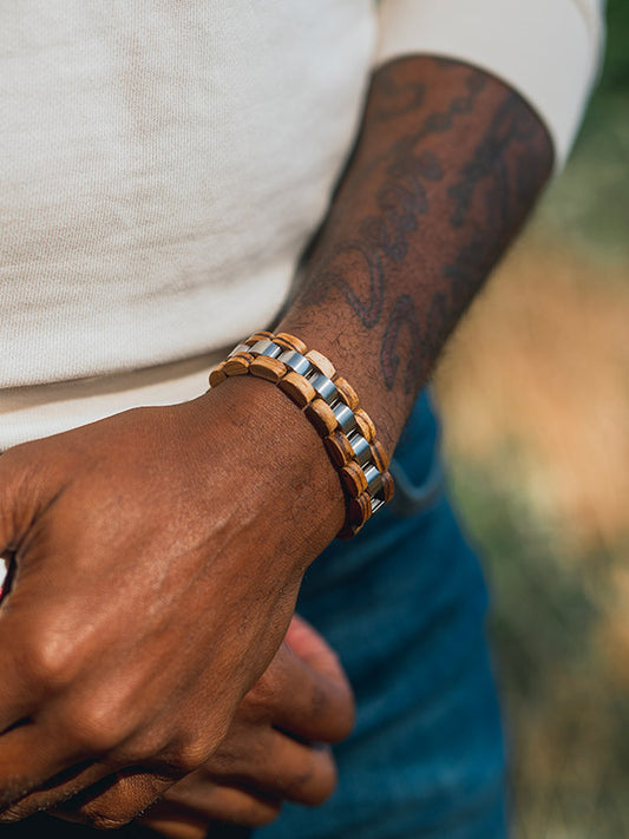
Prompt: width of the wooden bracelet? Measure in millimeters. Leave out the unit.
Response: 15

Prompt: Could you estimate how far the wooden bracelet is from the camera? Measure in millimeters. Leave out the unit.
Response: 361

